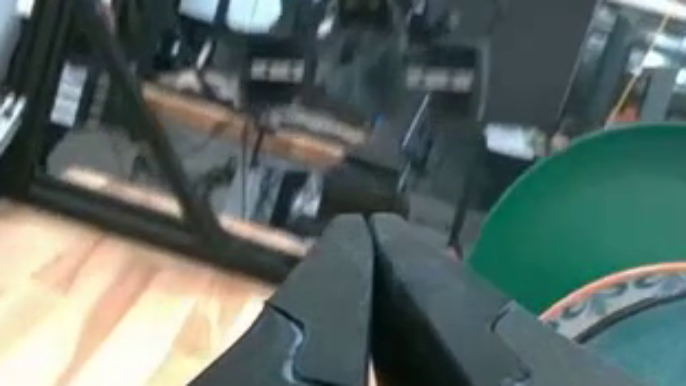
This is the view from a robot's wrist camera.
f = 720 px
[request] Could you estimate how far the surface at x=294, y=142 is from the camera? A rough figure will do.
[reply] Maybe 77 in.
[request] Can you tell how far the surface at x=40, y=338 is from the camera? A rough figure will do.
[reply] Around 20 in.
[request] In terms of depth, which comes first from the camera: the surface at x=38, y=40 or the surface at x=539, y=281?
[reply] The surface at x=539, y=281 is nearer.
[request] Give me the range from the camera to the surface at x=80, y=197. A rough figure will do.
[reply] About 30 in.
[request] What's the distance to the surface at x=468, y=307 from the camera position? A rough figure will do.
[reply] Depth: 3 in.
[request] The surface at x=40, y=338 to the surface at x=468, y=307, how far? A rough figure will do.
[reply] Looks like 19 in.
